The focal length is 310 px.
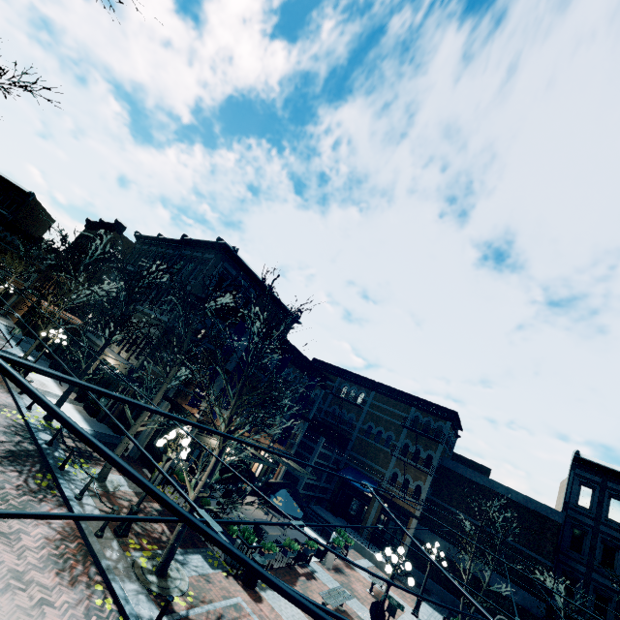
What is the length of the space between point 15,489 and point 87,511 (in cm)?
223

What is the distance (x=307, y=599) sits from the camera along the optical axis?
185 centimetres

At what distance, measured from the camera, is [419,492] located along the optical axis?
2436 centimetres

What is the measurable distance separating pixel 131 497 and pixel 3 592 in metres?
6.48

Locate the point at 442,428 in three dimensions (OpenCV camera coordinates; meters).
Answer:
(11.09, 9.95, 26.00)

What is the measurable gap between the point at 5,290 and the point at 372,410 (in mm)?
40605

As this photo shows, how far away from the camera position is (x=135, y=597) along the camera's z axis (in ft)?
26.6

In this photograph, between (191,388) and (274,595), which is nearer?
(274,595)

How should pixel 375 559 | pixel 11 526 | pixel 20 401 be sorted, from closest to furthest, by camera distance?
1. pixel 11 526
2. pixel 20 401
3. pixel 375 559

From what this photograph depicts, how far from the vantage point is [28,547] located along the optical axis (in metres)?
8.01

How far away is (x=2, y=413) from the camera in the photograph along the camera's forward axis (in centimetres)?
1406

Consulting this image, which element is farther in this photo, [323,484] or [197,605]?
[323,484]

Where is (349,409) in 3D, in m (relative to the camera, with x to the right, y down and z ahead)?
(3.84, 9.71, 30.31)

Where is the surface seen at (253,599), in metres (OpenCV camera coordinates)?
(-1.96, 9.99, 10.71)

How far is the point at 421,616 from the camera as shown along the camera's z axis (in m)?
17.1

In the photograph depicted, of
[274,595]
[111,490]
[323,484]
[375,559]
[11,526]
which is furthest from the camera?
[323,484]

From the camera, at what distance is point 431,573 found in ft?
76.5

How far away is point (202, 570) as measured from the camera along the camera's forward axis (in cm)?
1070

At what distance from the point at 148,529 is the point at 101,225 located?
38772mm

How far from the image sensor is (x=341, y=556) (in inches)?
113

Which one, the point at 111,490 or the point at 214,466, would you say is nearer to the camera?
the point at 214,466

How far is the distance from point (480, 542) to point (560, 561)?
4943 millimetres

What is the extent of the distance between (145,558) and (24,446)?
23.9 feet
